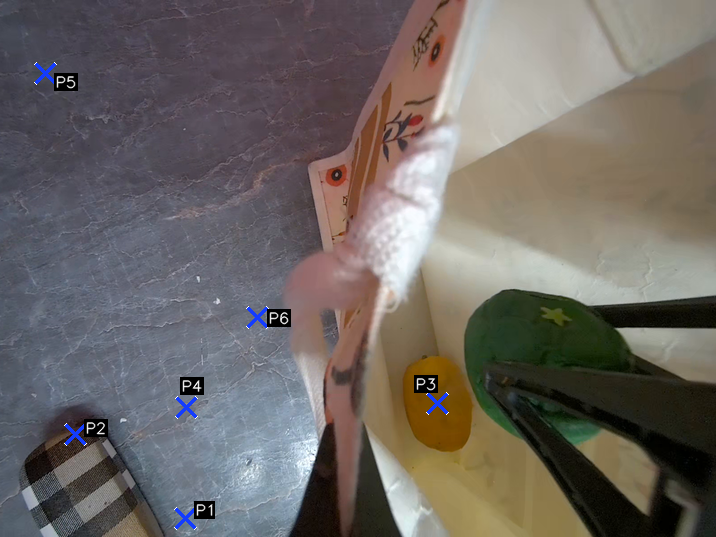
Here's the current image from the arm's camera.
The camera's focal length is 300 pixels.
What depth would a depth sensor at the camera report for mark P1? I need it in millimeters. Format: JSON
{"answer_mm": 287}
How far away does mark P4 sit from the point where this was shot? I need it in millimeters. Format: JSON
{"answer_mm": 295}
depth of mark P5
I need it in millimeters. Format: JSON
{"answer_mm": 290}
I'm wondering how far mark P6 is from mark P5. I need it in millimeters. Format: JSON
{"answer_mm": 318}
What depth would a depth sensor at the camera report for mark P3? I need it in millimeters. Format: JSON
{"answer_mm": 285}
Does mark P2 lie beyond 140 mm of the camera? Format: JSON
{"answer": true}
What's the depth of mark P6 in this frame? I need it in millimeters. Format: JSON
{"answer_mm": 314}
